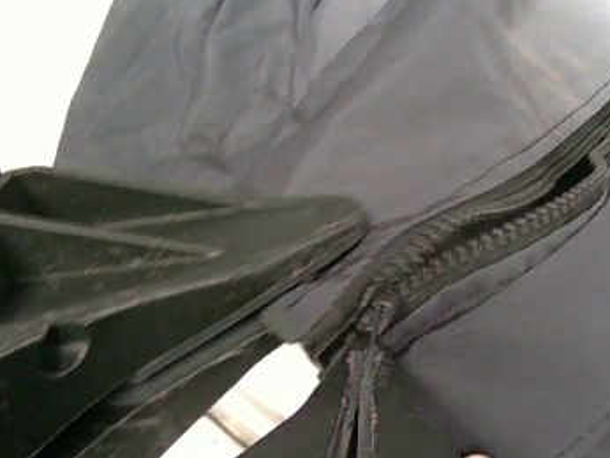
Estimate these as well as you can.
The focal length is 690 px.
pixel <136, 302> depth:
0.129 metres
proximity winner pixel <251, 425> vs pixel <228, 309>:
pixel <228, 309>
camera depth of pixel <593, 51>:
0.307 metres
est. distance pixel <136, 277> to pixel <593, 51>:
0.247 metres
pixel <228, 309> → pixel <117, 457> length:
0.035 metres
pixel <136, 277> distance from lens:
0.147 metres
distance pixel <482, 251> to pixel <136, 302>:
0.089 metres
